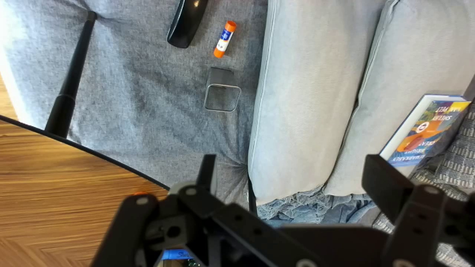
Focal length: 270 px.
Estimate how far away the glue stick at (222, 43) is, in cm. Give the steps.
Physical size ≈ 11.0 cm
Opposite edges: (217, 57), (232, 21)
Apparent size = √((232 - 217)² + (57 - 21)²) = 39 px
Depth = focal length · physical size / apparent size = 270 · 11.0 / 39 = 76.2 cm
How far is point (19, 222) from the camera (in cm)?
39.1
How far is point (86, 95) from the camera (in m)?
0.80
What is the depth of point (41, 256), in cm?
44.1
